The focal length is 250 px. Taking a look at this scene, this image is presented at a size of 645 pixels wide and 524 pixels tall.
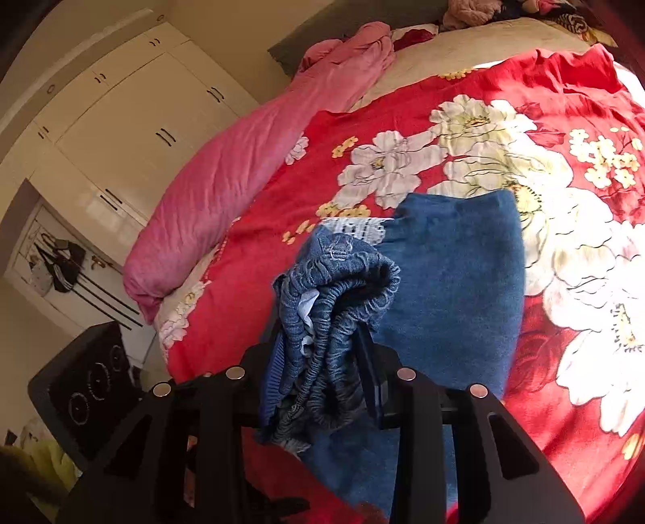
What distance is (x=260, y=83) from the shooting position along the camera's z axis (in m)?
2.148

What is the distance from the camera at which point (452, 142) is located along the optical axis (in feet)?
0.769

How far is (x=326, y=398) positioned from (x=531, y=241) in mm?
171

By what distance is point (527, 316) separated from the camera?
109 mm

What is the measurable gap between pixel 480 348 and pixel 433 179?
17.5 centimetres

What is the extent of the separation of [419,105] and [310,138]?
338mm

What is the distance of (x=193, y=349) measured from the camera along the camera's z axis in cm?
35.4

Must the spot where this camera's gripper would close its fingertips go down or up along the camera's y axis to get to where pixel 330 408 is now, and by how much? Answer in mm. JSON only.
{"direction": "down", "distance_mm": 36}

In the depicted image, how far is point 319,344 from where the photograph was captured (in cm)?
10.6

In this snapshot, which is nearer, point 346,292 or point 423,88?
point 346,292

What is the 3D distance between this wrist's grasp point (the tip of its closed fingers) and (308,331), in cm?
2.5

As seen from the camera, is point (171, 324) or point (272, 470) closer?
point (272, 470)

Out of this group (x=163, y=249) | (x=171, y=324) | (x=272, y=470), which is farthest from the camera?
(x=163, y=249)

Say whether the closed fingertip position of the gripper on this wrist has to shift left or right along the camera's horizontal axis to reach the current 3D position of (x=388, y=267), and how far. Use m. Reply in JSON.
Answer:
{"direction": "right", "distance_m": 0.030}

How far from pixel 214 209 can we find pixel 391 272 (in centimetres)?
56.5

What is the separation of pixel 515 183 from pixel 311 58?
4.080 feet

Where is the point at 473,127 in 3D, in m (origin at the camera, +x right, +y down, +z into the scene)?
(0.189, -0.170, 0.228)

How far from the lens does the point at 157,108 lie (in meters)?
1.622

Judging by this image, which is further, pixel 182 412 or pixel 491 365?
pixel 491 365

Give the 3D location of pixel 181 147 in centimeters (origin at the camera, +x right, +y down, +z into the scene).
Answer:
(-132.3, -112.6, 189.4)

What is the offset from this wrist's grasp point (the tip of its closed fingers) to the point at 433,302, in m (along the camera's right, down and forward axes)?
(0.072, -0.013, 0.017)

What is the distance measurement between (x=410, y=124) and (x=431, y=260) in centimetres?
25.7

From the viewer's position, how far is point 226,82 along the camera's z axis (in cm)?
208.3

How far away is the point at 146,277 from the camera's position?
0.548 m

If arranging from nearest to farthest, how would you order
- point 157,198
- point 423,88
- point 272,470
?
point 272,470 < point 423,88 < point 157,198

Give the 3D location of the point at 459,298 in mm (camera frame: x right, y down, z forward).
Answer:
(86, 20, 136)

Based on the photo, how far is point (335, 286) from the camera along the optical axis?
10.9cm
